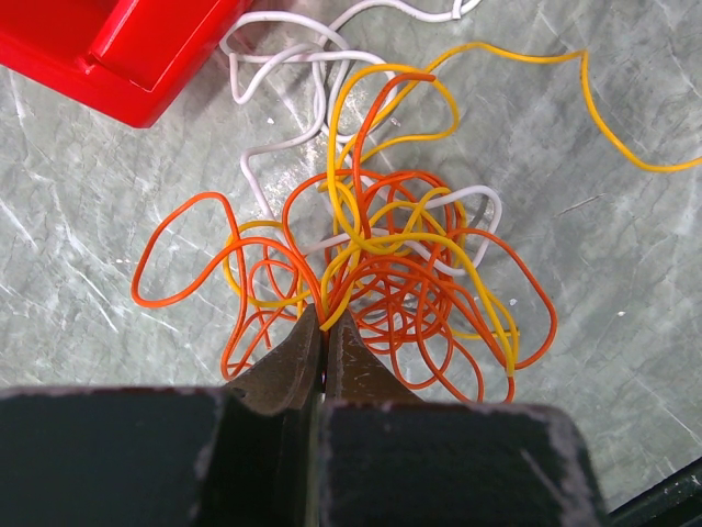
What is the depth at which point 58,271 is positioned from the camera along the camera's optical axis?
21.3 centimetres

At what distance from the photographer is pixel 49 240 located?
8.16 inches

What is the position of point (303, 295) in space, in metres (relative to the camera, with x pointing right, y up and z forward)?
(-0.020, -0.013, 0.183)

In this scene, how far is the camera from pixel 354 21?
6.19 inches

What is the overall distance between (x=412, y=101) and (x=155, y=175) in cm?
11.5

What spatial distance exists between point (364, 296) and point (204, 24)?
0.11 m

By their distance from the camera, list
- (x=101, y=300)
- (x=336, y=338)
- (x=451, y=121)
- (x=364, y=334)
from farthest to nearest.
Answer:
1. (x=101, y=300)
2. (x=364, y=334)
3. (x=451, y=121)
4. (x=336, y=338)

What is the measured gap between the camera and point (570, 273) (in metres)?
0.18

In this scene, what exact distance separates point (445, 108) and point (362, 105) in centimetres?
3.2

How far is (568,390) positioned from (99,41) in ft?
0.74

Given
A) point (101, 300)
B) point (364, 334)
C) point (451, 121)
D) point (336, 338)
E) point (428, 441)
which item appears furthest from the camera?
point (101, 300)

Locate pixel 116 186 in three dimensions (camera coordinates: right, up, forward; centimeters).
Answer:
(-10.5, 3.6, 19.3)

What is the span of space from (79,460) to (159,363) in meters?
0.21

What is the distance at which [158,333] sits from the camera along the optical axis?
0.22m

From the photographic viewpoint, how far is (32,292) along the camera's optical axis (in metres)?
0.22

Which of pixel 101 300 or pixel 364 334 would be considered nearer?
pixel 364 334

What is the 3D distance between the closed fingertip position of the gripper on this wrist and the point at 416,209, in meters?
0.05

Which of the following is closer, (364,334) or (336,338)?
(336,338)

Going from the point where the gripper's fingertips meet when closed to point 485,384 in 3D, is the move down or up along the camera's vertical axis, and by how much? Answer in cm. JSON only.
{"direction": "down", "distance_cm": 3.7}

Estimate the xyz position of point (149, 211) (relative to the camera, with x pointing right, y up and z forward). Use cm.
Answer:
(-9.1, 2.5, 19.5)

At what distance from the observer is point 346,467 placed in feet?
0.10

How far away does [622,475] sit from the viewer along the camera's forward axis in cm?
20.5

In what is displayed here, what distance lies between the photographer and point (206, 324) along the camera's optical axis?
21.0cm

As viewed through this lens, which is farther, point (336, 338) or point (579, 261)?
point (579, 261)

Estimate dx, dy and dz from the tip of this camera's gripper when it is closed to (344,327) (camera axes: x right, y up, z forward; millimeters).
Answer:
(5, 1, -30)

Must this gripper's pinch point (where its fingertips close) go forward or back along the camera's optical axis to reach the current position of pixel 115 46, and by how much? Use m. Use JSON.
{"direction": "back", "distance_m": 0.021}
